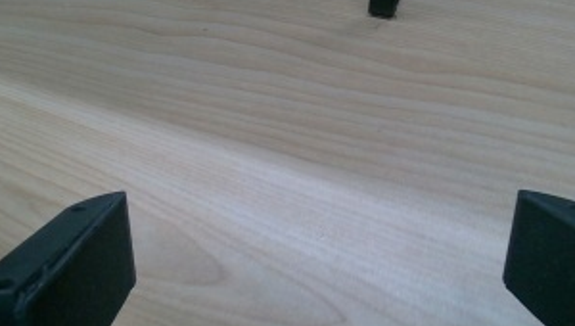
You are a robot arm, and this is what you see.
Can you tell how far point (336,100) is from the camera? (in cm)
Roughly 24.6 centimetres
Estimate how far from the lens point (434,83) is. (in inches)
Roughly 10.0 inches
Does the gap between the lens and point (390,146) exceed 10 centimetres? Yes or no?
Yes
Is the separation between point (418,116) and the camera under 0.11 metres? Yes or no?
No
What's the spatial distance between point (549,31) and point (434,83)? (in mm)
Roughly 100 millimetres
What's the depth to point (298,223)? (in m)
Roughly 0.195 metres
